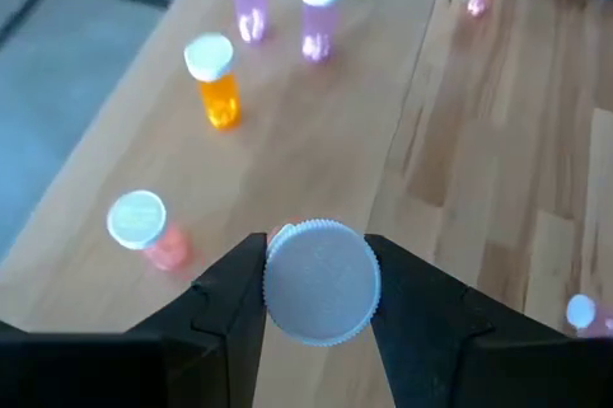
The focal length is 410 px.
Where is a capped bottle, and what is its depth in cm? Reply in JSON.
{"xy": [319, 281], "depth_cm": 9.1}
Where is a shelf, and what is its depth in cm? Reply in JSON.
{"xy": [295, 141], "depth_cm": 26.9}
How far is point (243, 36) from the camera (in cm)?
30.3
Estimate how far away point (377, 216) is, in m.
0.400
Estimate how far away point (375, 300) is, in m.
0.091
